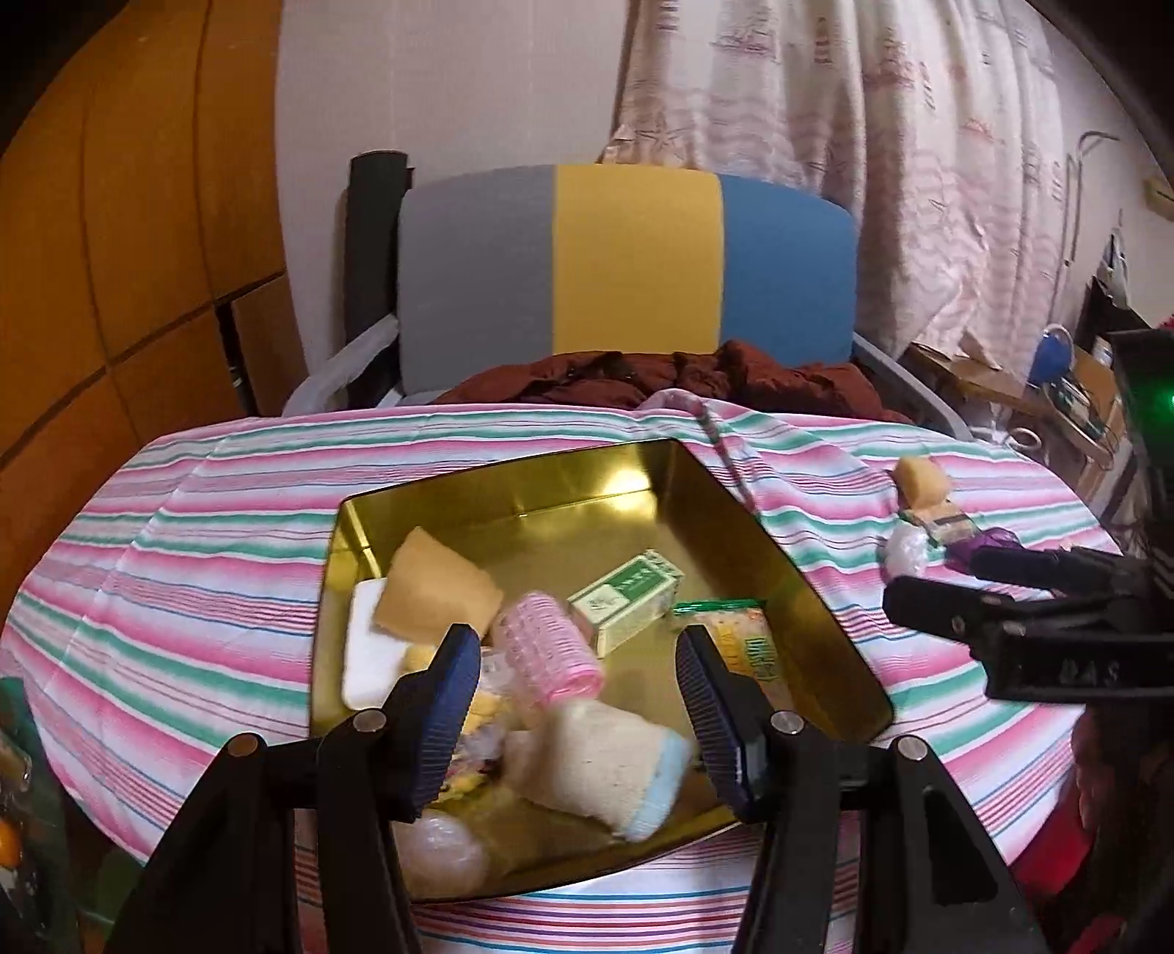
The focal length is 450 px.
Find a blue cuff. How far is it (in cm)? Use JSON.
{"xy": [662, 785], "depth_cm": 15.9}
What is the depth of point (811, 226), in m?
0.810
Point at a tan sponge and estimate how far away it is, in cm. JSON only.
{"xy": [433, 594], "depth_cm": 23.3}
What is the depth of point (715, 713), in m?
0.082
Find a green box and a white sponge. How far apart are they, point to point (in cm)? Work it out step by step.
Green box: pixel (624, 599), depth ≈ 25.6 cm
White sponge: pixel (370, 653), depth ≈ 23.4 cm
Gap across the image ≈ 15.0 cm
Depth gap = 25.6 - 23.4 = 2.2 cm
Straight-line distance = √(gap across the image² + depth gap²) = √(15.0² + 2.2²) = 15.2 cm
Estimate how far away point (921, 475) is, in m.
0.374
